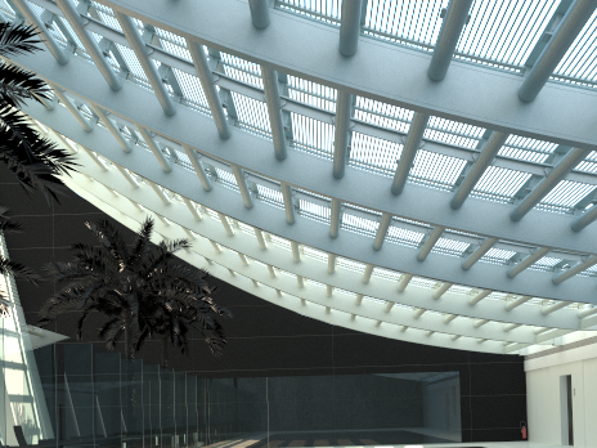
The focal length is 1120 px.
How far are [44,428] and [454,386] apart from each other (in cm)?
2632

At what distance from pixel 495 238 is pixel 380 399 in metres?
23.5

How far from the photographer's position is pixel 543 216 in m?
17.9

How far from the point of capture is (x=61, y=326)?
42.7 metres

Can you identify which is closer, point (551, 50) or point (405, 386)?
point (551, 50)

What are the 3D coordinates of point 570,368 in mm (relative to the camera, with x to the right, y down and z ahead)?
(8410, 4470, 34555)

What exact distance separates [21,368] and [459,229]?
716 centimetres

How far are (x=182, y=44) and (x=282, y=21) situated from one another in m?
3.54

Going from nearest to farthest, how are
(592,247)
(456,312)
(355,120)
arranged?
1. (355,120)
2. (592,247)
3. (456,312)

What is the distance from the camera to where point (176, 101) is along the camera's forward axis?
1837cm

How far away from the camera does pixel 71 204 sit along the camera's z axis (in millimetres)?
43472

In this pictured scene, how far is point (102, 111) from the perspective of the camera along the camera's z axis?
21.3m

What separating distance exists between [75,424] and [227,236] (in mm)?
12356

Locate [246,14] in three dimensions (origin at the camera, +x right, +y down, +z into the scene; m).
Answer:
(-0.55, -2.15, 12.17)

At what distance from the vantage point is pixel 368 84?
12.0m

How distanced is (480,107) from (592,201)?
5.16 metres

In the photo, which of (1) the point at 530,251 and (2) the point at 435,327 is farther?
(2) the point at 435,327

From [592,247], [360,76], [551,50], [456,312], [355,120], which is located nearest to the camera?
[551,50]

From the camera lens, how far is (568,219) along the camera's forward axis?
17883 millimetres

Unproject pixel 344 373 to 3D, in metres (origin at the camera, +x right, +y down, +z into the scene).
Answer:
(1.73, 5.66, 42.18)

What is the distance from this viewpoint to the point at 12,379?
14.8m

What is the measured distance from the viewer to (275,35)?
12.1 meters
